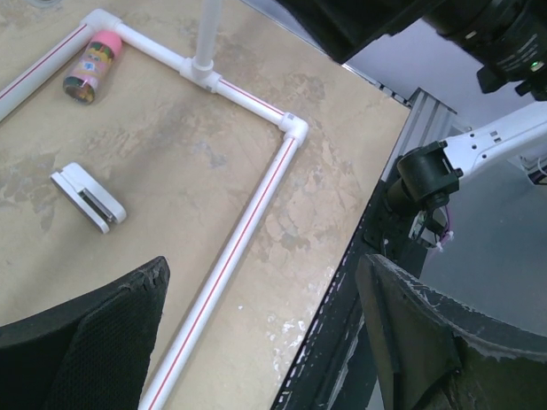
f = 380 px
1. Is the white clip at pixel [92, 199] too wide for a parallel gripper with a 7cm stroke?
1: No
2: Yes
1
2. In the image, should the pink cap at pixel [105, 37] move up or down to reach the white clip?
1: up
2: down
2
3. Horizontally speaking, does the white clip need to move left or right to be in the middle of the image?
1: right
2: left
1
